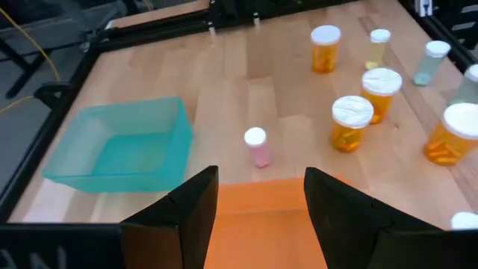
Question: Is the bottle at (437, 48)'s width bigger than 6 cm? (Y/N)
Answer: N

